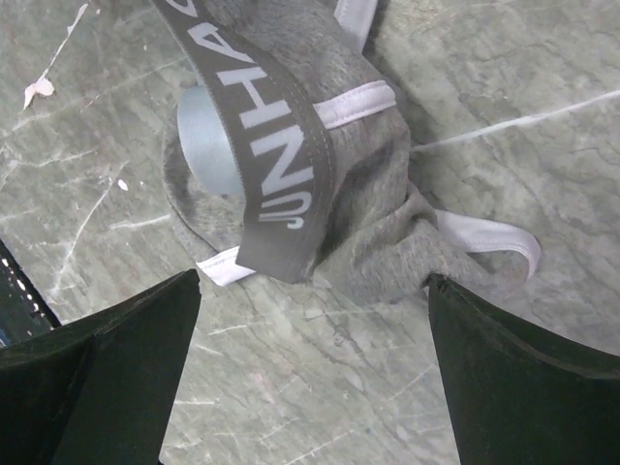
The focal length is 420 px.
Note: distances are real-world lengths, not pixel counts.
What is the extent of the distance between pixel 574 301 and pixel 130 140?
0.807 feet

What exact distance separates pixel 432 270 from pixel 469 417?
0.055 metres

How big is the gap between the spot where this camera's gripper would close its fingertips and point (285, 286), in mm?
85

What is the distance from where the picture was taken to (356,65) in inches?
6.00

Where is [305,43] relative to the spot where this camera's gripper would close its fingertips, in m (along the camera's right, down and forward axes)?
(-0.002, -0.088, 0.005)

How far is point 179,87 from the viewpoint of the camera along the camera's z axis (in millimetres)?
226

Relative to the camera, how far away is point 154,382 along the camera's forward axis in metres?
0.116

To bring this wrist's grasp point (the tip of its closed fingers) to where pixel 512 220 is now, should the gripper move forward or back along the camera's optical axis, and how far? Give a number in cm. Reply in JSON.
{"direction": "forward", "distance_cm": 2.7}

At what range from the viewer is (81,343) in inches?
3.39

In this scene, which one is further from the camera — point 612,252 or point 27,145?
point 27,145

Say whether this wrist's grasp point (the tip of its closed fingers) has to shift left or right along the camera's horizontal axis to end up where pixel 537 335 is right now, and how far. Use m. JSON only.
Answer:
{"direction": "right", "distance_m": 0.048}

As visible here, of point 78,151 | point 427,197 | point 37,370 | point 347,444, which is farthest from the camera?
point 78,151

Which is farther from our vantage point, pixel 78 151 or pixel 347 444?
pixel 78 151

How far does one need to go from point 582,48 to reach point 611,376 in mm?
143

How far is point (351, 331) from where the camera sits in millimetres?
224

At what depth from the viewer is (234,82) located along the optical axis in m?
0.130

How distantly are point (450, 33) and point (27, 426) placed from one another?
181 millimetres

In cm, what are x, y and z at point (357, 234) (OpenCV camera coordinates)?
(1.8, 0.1, 15.5)

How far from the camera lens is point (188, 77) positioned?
22.2 cm

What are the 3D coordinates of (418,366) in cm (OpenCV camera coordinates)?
(5.6, 6.9, 21.4)

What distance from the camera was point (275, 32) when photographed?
15.5 centimetres

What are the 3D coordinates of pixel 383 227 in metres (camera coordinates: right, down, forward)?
(0.027, -0.002, 0.152)

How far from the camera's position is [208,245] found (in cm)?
24.0

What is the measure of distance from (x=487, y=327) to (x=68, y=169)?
0.276 m

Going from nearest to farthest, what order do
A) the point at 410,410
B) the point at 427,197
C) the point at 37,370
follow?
1. the point at 37,370
2. the point at 427,197
3. the point at 410,410

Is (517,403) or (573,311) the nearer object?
(517,403)

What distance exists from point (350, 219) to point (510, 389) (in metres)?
0.089
